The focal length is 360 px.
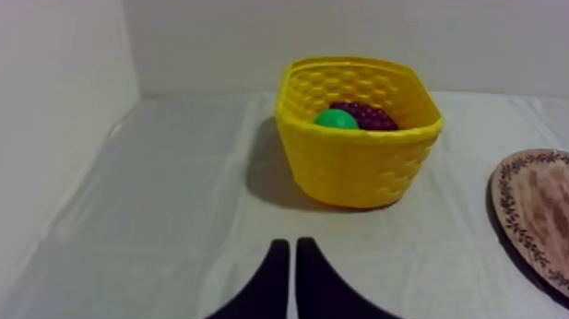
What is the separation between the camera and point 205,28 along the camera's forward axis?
25.52 inches

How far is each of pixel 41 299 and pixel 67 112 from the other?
0.953ft

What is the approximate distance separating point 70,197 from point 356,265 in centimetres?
42.9

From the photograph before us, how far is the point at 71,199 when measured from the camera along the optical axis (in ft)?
1.567

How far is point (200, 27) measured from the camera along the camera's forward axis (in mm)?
648

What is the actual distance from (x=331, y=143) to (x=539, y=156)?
0.356 metres

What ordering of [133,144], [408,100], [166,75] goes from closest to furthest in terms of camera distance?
[408,100] < [133,144] < [166,75]

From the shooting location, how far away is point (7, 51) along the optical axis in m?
0.335

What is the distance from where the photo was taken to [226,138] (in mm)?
566

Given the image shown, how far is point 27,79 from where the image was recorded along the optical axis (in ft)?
1.252

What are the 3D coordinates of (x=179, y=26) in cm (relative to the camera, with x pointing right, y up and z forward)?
(-20.7, 26.4, 64.9)

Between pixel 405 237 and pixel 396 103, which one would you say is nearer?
pixel 405 237

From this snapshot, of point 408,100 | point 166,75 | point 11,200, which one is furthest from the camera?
point 166,75

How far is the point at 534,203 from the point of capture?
0.372 m

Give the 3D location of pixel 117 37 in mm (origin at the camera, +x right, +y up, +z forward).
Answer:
(-326, 241, 615)

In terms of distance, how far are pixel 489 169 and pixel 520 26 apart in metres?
0.363

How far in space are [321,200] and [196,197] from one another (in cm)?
16.2

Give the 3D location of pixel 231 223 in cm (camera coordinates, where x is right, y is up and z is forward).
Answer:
(-6.1, -7.5, 40.9)

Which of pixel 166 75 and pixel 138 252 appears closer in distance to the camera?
pixel 138 252

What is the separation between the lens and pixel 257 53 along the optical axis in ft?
2.192

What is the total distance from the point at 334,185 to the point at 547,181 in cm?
31.6

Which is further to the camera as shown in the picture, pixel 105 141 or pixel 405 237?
pixel 105 141

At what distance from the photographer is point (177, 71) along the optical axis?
0.701 m
